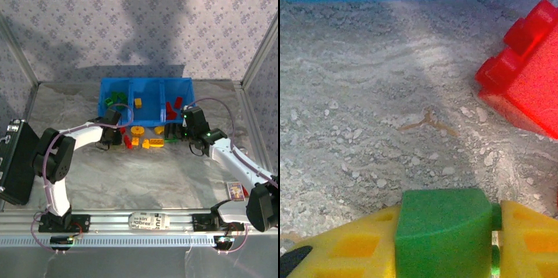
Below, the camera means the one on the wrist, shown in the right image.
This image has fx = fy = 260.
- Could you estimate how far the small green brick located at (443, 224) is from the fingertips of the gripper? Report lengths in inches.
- around 1.0 in
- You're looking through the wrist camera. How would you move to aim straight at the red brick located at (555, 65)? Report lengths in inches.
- right by 1.0 in / up by 2.2 in
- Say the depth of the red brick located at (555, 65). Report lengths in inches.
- around 2.5 in
